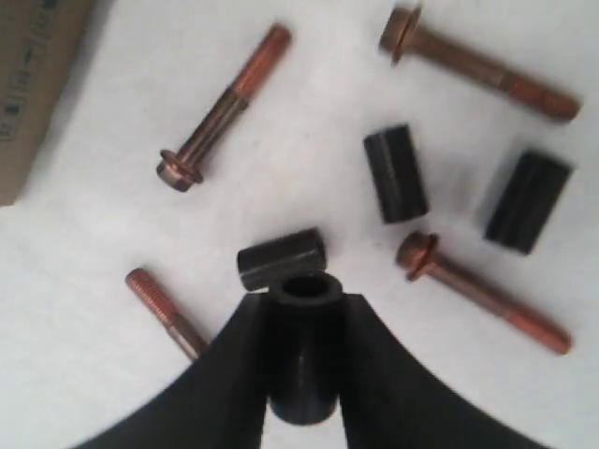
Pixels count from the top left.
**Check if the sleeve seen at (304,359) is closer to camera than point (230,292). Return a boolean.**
true

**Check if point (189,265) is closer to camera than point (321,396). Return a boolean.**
false

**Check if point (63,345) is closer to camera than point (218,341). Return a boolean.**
false

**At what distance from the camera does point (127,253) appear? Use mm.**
~228 mm

